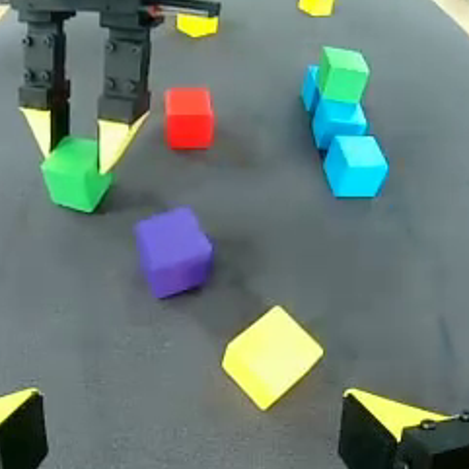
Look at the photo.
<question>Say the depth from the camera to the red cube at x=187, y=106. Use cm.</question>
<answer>about 25.6 cm</answer>
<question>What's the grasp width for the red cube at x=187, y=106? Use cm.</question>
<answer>about 3.1 cm</answer>
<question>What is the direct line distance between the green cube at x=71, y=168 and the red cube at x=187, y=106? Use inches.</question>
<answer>about 3.5 in</answer>
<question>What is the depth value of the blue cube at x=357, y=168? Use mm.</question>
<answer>about 237 mm</answer>
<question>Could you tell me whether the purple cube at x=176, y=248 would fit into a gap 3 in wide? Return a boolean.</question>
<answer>true</answer>
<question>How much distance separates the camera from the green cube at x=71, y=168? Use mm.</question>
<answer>about 219 mm</answer>
